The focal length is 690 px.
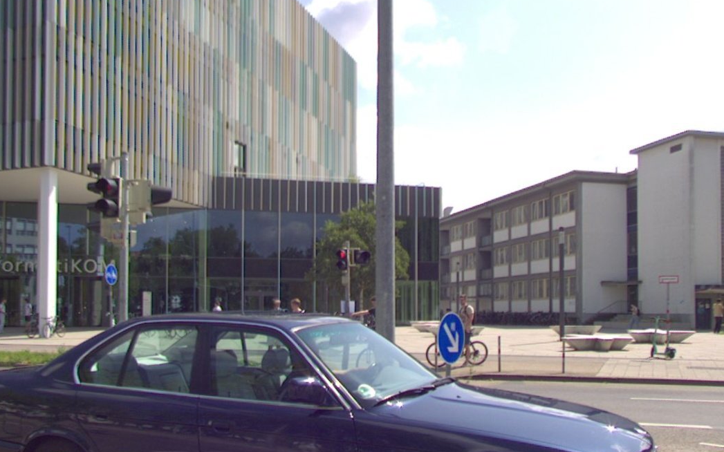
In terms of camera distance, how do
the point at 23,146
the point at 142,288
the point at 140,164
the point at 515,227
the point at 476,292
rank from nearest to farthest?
the point at 23,146 < the point at 140,164 < the point at 142,288 < the point at 515,227 < the point at 476,292

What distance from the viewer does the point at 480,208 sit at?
220 feet

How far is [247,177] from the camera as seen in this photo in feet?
171

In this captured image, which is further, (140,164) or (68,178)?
(140,164)

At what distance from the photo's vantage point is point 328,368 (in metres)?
5.16

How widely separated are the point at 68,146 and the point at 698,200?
39.4 metres

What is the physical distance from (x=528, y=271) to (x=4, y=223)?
40223 millimetres

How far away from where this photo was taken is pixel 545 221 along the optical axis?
187 feet

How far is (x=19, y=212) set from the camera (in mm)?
46502

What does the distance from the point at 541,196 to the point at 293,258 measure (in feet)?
73.3

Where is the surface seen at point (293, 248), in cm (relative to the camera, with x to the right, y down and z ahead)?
(-477, 153, 4793)

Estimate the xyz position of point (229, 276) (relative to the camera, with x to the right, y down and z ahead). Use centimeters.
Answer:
(-906, 332, 4670)

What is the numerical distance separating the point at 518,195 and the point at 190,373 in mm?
57115

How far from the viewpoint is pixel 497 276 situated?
64.7 meters

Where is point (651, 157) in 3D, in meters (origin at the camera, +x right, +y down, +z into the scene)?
(20.71, -4.63, 50.81)

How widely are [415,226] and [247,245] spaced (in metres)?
12.3

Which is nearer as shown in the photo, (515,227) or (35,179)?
(35,179)

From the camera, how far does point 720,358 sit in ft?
66.9

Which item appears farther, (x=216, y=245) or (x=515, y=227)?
(x=515, y=227)

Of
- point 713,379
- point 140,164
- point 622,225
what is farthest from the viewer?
point 622,225

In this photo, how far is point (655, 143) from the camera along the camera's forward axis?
49825 mm

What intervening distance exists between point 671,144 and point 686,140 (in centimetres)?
138

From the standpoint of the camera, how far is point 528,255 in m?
59.2
